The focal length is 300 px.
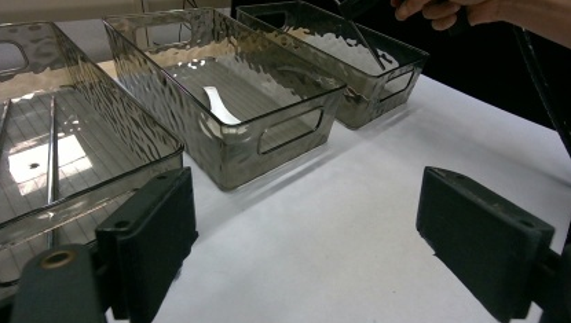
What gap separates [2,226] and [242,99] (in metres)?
0.293

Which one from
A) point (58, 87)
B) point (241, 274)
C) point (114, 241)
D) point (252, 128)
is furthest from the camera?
point (58, 87)

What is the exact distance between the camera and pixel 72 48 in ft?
0.979

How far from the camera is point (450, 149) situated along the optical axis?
0.389m

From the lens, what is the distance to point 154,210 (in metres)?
0.071

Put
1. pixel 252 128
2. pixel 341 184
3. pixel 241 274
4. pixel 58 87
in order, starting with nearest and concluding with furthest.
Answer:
pixel 241 274 < pixel 252 128 < pixel 341 184 < pixel 58 87

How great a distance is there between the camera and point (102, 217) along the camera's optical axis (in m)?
0.233

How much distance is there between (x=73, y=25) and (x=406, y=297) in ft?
5.028

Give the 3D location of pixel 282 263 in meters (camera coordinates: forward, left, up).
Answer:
(0.232, 0.002, -0.079)

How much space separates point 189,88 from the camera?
1.309 feet

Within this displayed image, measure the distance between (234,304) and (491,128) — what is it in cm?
45.0

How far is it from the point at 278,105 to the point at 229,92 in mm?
70

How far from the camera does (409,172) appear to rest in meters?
0.341

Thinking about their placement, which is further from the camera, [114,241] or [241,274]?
[241,274]

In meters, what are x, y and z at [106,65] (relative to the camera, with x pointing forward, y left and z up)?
(0.411, 0.249, 0.134)

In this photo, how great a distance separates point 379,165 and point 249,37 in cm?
23.6

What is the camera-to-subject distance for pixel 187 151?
30.2cm

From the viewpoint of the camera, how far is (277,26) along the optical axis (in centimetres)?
54.2

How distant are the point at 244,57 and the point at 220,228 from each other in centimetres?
26.8

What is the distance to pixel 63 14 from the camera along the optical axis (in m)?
1.172

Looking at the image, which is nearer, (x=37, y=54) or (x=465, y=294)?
(x=465, y=294)

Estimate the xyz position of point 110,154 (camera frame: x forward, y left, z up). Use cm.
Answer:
(28.5, 16.8, 0.7)

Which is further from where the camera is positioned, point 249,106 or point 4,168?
point 249,106
